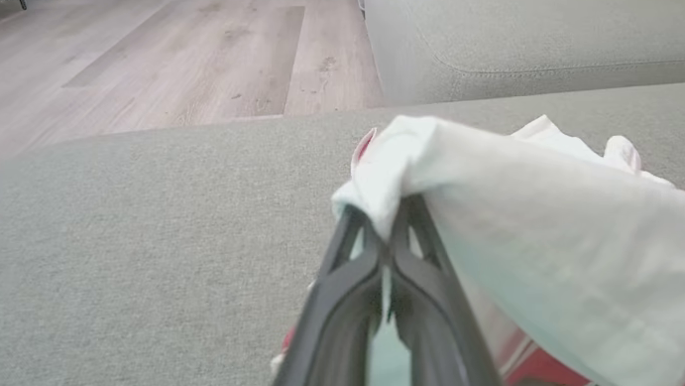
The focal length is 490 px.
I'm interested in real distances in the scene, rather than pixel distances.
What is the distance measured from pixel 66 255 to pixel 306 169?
5.88 inches

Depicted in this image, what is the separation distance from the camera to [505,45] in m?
0.62

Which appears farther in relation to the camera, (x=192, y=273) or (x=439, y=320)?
(x=192, y=273)

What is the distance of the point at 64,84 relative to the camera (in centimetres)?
159.6

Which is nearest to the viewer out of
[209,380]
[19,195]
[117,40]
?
[209,380]

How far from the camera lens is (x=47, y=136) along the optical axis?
1.28 metres

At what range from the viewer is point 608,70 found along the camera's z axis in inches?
22.98

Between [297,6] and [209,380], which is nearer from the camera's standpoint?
[209,380]

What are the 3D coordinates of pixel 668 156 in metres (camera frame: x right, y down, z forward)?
(0.217, -0.024, 0.302)

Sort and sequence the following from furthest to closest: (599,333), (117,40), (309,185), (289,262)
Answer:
(117,40)
(309,185)
(289,262)
(599,333)

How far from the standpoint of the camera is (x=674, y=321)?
0.384 ft

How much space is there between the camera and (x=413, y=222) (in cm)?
9.2

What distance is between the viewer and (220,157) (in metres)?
0.37

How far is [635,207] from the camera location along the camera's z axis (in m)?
0.11

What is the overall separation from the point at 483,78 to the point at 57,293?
19.75 inches

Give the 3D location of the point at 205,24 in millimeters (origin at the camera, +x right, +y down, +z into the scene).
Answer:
(-591, -733, 2101)

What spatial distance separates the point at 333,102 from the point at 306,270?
1.12m

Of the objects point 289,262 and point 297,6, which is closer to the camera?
point 289,262

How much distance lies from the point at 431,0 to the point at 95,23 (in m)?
1.95

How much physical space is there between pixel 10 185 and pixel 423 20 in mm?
616

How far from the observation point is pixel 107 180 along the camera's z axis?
1.181 feet

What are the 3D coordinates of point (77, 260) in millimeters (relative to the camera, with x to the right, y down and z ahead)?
(-147, 37, 283)

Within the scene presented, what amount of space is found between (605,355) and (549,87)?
0.54 meters
